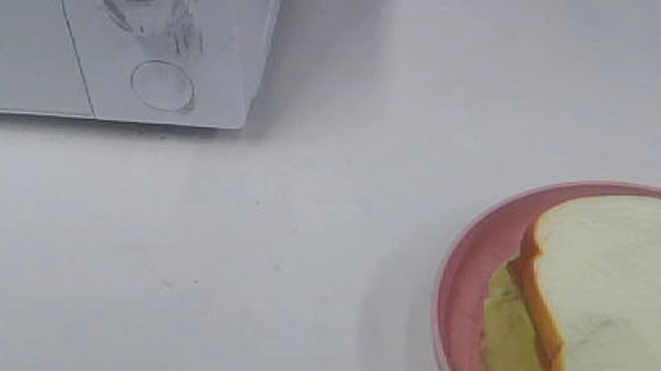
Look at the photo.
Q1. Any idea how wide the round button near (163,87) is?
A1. 0.036 meters

